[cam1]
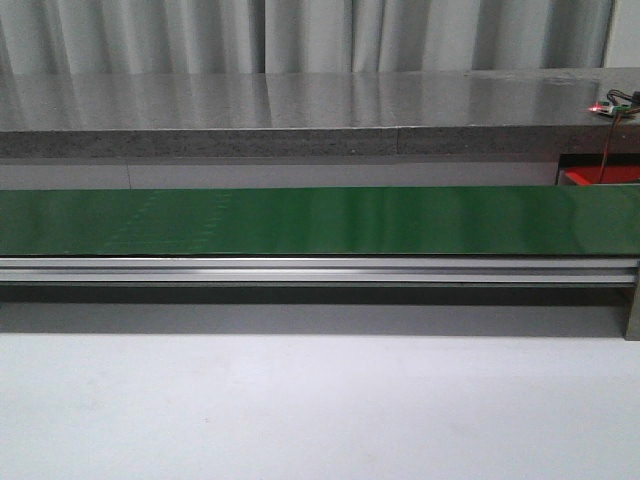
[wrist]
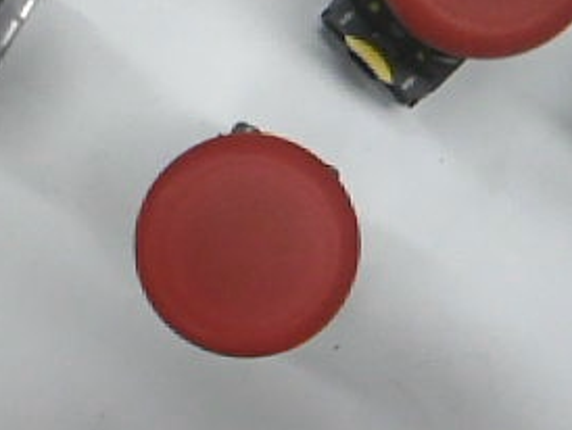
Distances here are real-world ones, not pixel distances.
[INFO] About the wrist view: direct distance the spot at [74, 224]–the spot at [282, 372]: 6 cm
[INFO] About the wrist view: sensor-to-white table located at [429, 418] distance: 25 cm
